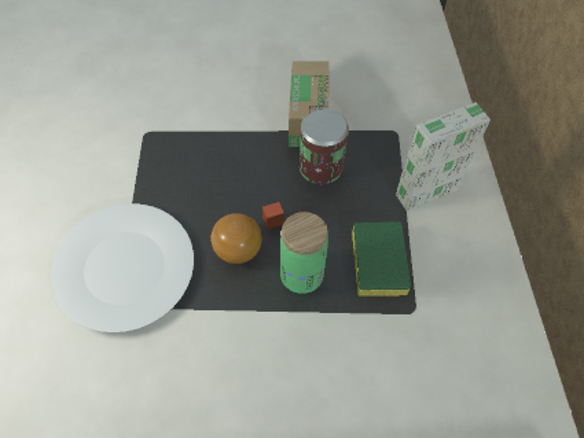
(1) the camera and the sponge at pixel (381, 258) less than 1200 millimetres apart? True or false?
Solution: True
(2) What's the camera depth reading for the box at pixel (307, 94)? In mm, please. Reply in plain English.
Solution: Roughly 995 millimetres.
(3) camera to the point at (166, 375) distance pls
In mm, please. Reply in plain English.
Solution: Somewhere near 817 millimetres.
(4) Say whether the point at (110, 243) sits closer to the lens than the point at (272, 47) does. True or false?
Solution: True
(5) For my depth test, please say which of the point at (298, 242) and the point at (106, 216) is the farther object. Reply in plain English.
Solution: The point at (106, 216) is further.
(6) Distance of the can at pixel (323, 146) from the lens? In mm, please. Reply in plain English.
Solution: It's roughly 899 millimetres from the lens.
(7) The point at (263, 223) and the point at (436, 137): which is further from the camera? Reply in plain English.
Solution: the point at (263, 223)
